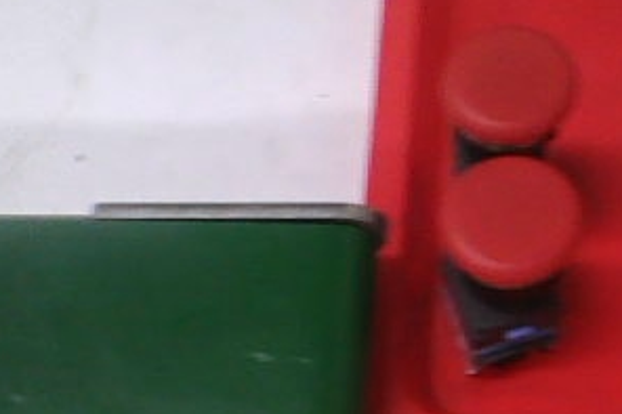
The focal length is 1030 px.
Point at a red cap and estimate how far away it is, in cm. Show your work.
Position in the image: (509, 209)
Endpoints: (442, 222), (581, 222)
Apparent size = 581 - 442 = 139 px
Physical size: about 3.6 cm
Depth = focal length * physical size / apparent size = 1030 * 3.6 / 139 = 26.7 cm
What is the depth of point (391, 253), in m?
0.319
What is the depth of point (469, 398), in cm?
32.9
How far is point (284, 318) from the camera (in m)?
0.273
